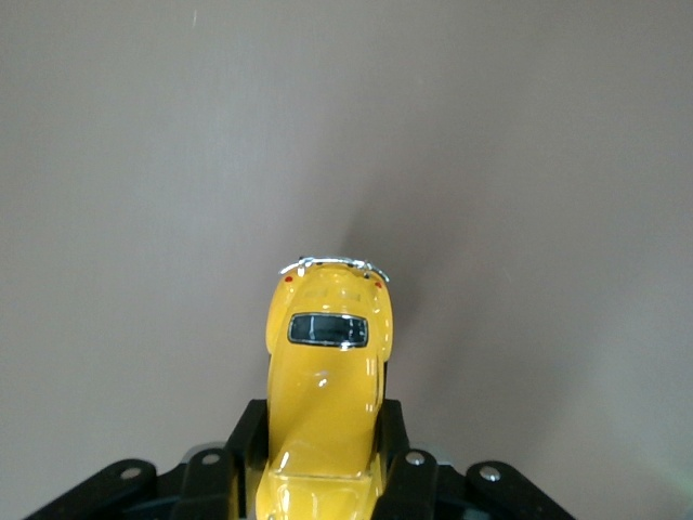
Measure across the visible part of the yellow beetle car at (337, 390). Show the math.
Physical size ≈ 3.9 cm
Endpoints: (268, 386), (382, 393)
Apparent size = √((382 - 268)² + (393 - 386)²) = 114 px
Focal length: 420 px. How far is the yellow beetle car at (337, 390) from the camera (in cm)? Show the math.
Depth = focal length × physical size / apparent size = 420 × 3.9 / 114 = 14.4 cm
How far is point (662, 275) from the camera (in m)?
0.363
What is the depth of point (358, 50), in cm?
30.0
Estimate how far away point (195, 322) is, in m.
0.320
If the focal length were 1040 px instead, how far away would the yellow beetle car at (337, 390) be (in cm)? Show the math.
Depth = focal length × physical size / apparent size = 1040 × 3.9 / 114 = 35.6 cm
